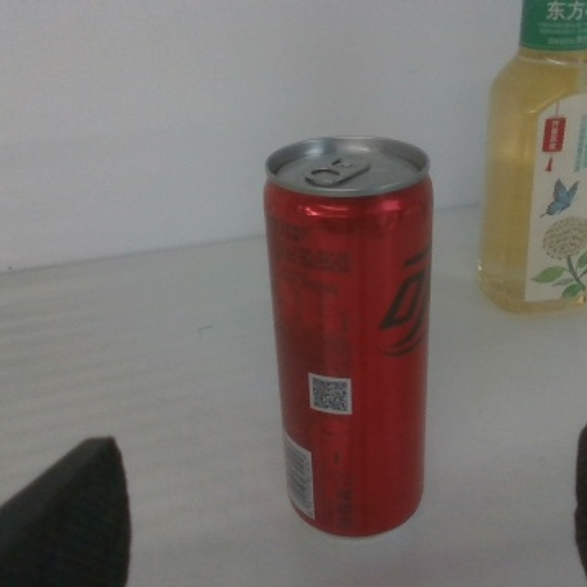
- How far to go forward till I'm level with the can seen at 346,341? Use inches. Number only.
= 4.4
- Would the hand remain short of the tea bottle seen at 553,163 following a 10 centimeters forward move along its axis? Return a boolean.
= true
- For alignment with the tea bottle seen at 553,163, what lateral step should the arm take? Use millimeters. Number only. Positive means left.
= -112
